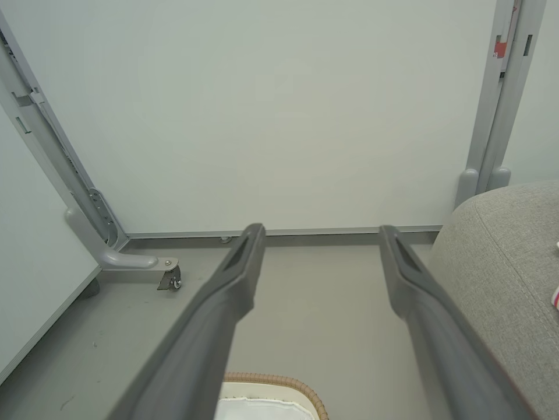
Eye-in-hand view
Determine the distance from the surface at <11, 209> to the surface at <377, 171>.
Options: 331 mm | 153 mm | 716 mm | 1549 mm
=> 716 mm
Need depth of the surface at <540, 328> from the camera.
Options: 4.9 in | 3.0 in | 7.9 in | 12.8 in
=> 7.9 in
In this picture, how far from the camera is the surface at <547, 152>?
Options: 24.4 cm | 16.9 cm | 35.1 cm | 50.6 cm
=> 50.6 cm
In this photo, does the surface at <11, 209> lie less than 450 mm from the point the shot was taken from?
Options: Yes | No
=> No
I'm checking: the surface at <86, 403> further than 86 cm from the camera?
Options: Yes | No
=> No
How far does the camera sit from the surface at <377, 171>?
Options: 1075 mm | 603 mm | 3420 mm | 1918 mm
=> 603 mm
